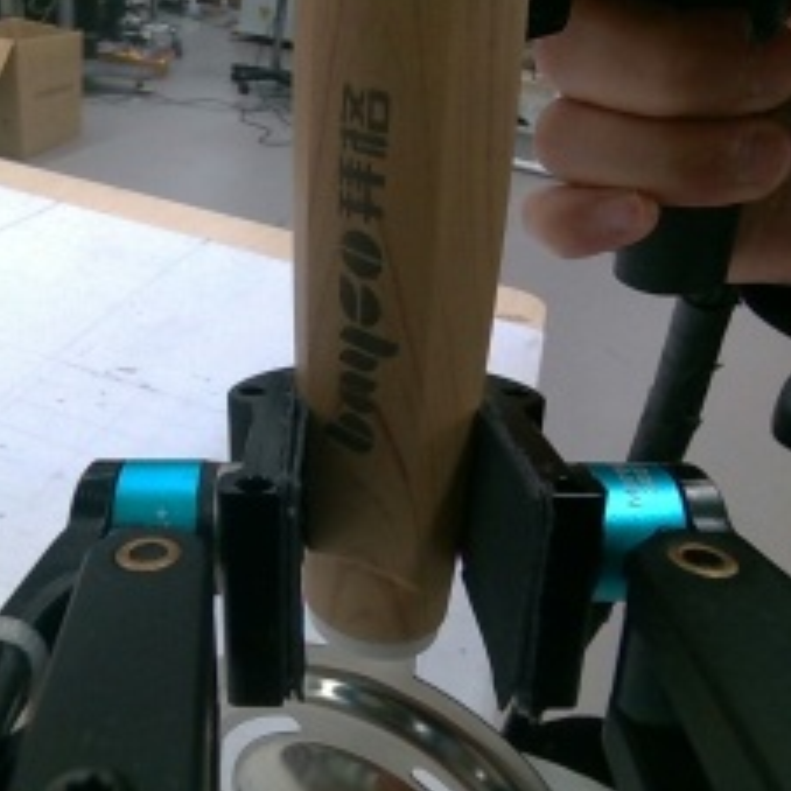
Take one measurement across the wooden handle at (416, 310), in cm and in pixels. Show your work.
Actual size ≈ 2.3 cm
Endpoints: (298, 304), (491, 315)
Size in pixels = sqrt((491 - 298)^2 + (315 - 304)^2) = 193 px
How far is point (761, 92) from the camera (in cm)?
13.5
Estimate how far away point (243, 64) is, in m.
3.857
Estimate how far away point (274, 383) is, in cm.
10.4
